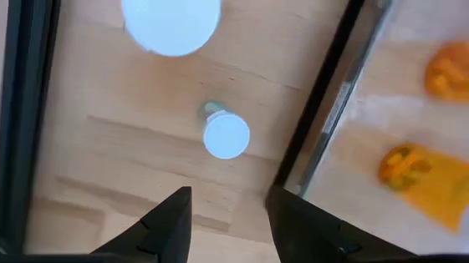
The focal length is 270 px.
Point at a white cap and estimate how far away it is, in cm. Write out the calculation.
Location: (170, 25)
Edges: (126, 27), (215, 27)
Apparent span = 215 - 126 = 89 px
Physical span ~ 4.1 cm
Distance = focal length * physical span / apparent span = 270 * 4.1 / 89 = 12.4 cm
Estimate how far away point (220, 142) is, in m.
0.154
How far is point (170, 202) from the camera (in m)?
0.086
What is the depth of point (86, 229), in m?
0.232
